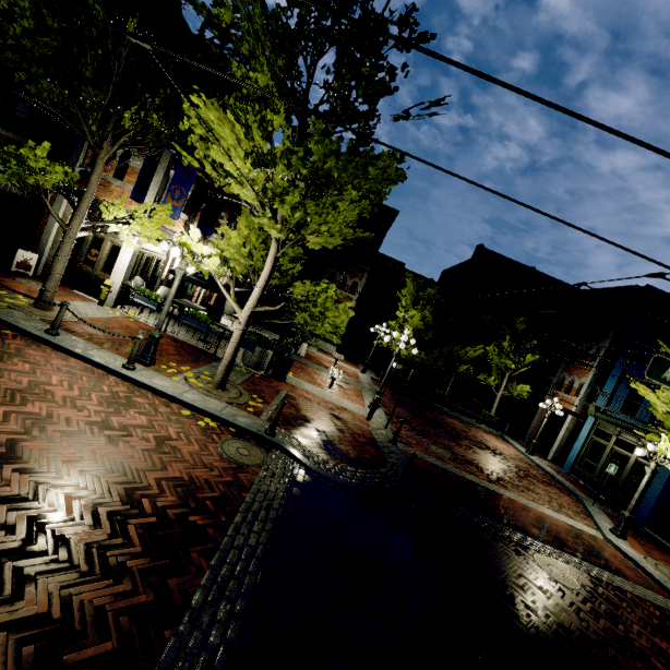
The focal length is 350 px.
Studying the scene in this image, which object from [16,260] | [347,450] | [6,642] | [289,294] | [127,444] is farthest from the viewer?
[16,260]

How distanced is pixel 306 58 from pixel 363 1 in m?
1.47

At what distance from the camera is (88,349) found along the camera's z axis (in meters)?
8.27

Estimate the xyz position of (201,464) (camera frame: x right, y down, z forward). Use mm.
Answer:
(-2336, 2256, 6063)

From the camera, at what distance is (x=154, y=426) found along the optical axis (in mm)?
6584

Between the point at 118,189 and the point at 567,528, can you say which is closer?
the point at 567,528

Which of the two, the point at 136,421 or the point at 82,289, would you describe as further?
the point at 82,289

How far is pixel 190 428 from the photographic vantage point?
7.08 meters

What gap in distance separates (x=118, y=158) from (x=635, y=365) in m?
26.4

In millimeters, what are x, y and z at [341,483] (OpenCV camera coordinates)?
(118, 3188, 7481)

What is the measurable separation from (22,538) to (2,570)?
1.25 ft

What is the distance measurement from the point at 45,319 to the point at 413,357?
64.2 feet

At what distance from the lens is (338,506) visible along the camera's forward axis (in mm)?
6641

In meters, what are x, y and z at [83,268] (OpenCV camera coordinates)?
(-9.31, -2.43, 12.77)

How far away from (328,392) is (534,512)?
8057 mm

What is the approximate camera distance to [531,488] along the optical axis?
14168 millimetres

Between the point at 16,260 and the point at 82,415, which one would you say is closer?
the point at 82,415

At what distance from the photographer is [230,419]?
7912 mm

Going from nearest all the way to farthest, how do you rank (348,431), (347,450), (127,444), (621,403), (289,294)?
(127,444) → (289,294) → (347,450) → (348,431) → (621,403)

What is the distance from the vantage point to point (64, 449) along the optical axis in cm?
499

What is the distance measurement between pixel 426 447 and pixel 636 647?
7.21 metres

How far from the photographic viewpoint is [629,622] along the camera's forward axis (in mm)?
7202

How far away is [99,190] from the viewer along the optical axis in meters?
12.4
